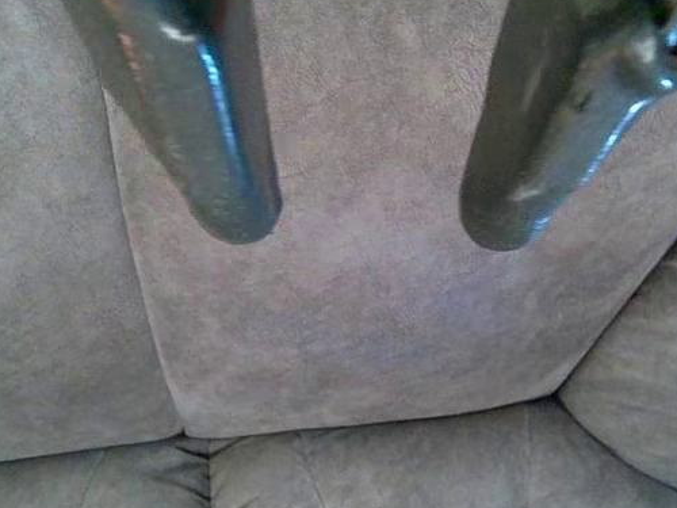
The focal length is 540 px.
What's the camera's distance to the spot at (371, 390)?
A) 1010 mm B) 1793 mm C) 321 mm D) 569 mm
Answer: D)
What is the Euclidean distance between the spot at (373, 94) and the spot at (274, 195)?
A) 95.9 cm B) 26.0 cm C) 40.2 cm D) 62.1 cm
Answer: B)
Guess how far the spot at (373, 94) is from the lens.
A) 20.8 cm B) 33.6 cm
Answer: B)
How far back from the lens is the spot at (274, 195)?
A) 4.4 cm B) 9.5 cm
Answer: B)
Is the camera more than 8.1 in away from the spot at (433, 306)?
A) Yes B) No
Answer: A)
